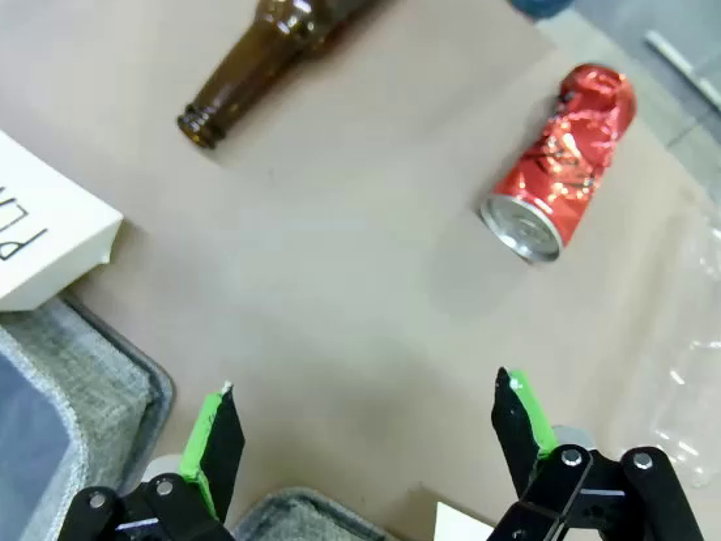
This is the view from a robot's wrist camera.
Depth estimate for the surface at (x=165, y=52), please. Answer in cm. approximately 25.5 cm
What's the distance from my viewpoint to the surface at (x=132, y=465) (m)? approximately 0.217 m
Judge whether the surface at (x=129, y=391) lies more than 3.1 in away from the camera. yes
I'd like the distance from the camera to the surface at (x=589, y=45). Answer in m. approximately 1.358 m
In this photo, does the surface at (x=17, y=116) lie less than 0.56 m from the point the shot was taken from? yes
